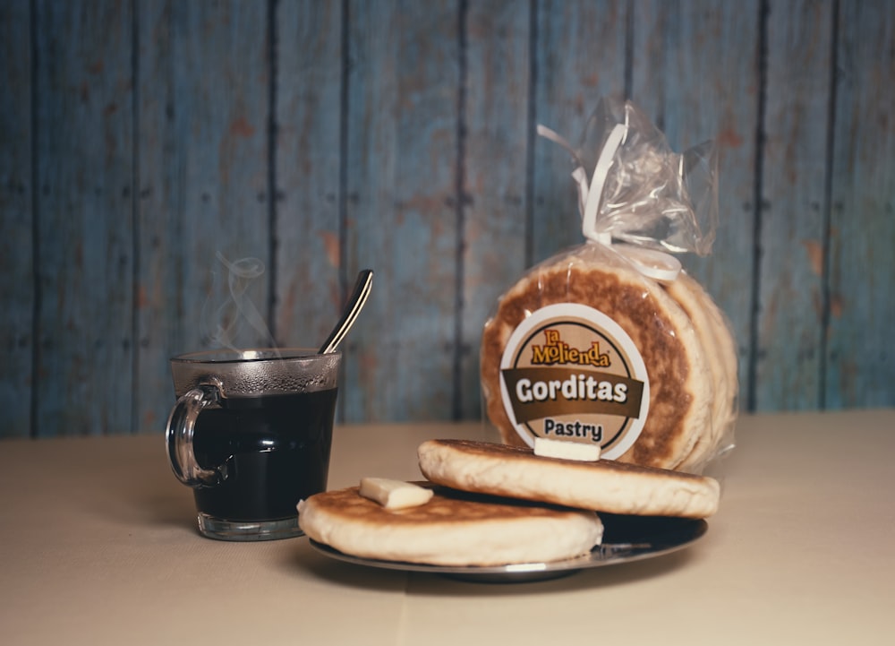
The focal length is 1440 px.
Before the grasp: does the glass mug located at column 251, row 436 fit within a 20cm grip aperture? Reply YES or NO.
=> YES.
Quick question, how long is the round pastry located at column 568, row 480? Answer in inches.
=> Approximately 5in.
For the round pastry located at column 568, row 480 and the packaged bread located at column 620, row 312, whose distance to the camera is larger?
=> The packaged bread.
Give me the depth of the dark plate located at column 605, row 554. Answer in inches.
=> Approximately 23in.
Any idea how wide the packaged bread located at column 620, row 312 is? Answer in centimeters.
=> Approximately 13cm.
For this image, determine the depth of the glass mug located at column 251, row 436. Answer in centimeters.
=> Approximately 67cm.
